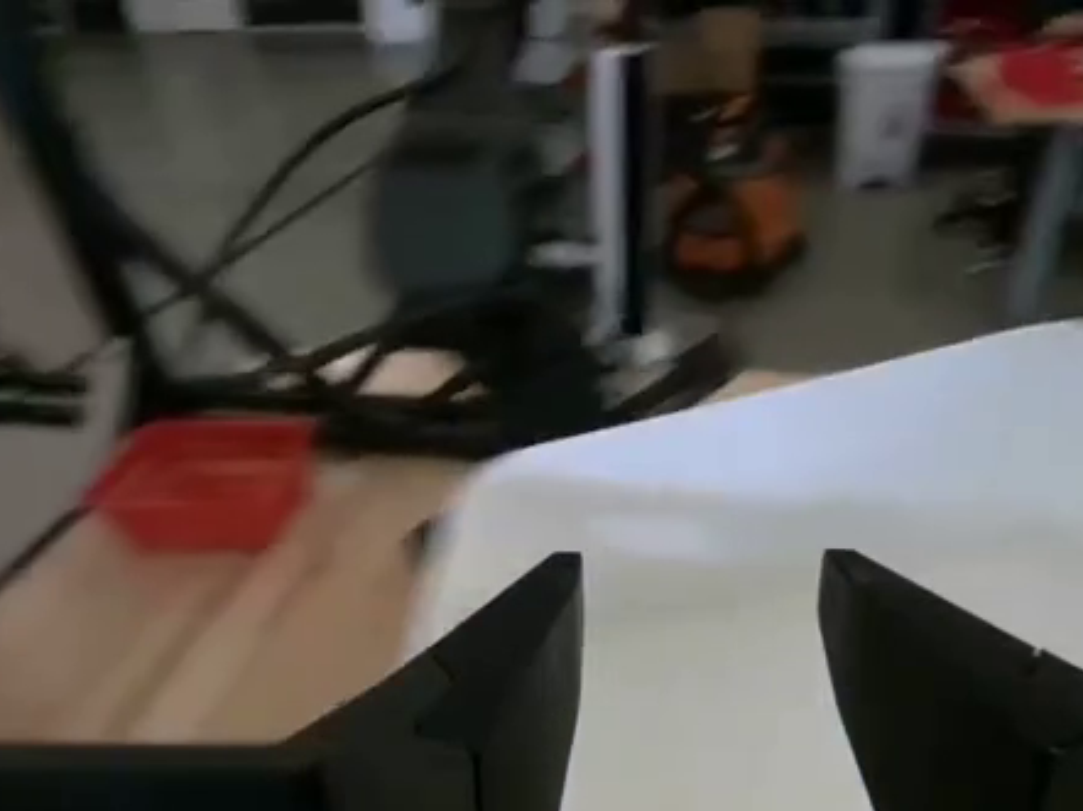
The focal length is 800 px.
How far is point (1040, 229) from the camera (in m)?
2.542
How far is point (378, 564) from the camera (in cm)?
62.2
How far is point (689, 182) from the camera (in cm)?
291.3
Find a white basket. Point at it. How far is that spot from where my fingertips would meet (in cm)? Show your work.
Where the fingertips would meet: at (700, 581), depth ≈ 10.9 cm
White basket: at (890, 72), depth ≈ 314.0 cm
Forward = object depth - fingertip depth = 314.0 - 10.9 = 303.1 cm
Right of the fingertips ≈ 105.2 cm
Down from the fingertips ≈ -150.7 cm
Total distance = √(forward² + right² + down²) = √(303.1² + 105.2² + (-150.7)²) = 354.5 cm
